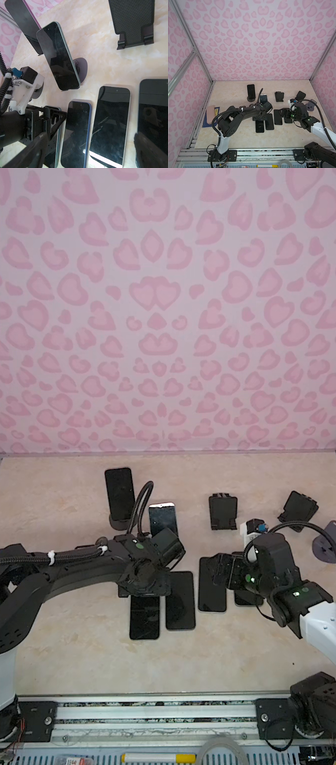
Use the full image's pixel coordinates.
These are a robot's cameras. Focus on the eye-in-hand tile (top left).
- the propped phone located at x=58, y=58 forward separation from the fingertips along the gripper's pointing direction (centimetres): 17
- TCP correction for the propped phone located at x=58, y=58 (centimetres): left by 7; up by 4
